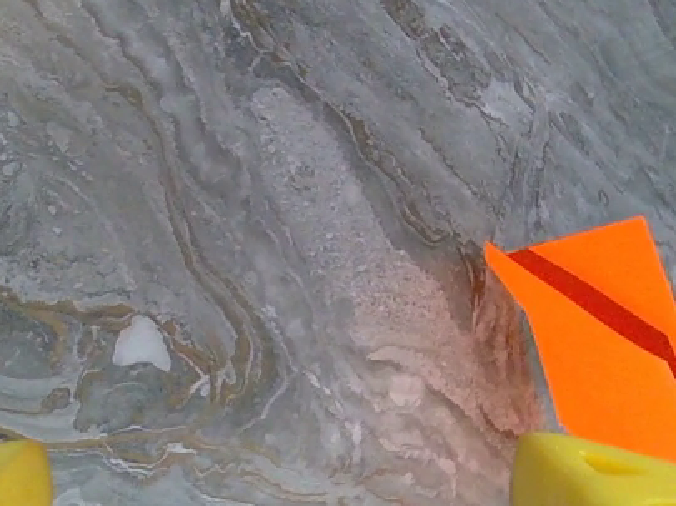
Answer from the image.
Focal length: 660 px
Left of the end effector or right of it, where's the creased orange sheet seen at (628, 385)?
right
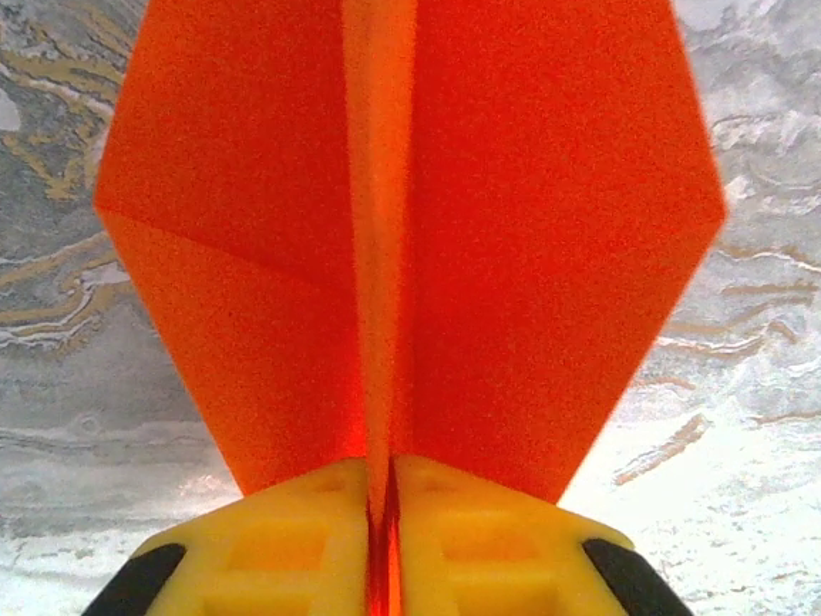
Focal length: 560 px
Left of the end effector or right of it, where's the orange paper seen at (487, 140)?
right
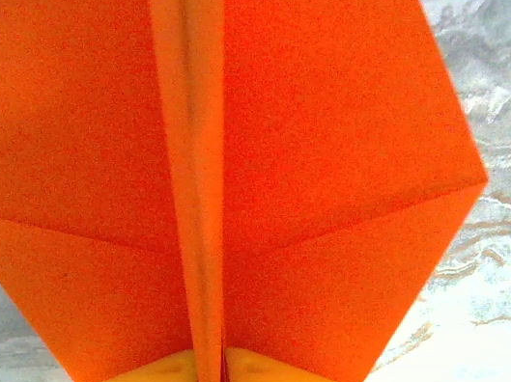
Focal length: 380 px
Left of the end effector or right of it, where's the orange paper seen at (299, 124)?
right
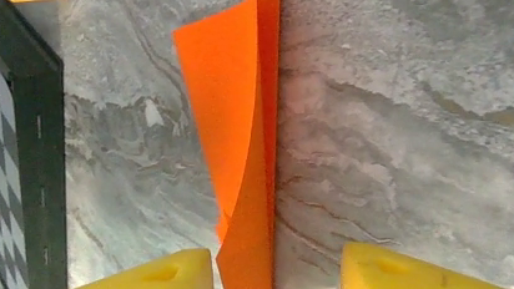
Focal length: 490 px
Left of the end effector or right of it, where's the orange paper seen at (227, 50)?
left
